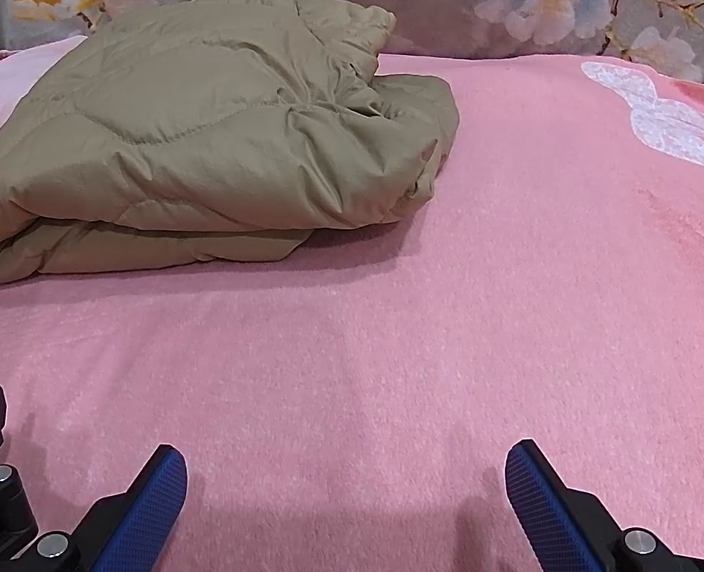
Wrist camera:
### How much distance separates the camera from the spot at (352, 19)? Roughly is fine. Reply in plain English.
12 in.

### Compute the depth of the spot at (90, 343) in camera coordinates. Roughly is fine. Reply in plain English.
7 in, roughly.

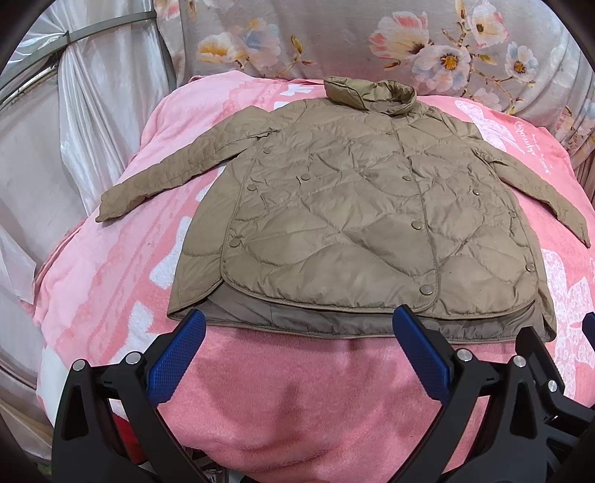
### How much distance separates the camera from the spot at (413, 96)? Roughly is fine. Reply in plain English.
16 in.

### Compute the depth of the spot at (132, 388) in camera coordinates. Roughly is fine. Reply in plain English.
2 in, roughly.

